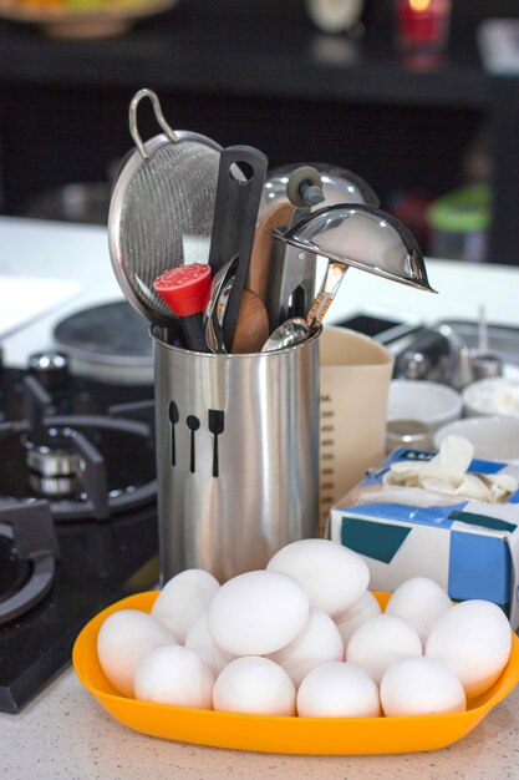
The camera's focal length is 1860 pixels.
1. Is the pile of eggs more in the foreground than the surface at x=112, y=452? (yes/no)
yes
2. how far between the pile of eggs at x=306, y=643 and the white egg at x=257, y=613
approx. 39 millimetres
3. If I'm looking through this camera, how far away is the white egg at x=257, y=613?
approx. 1095 millimetres
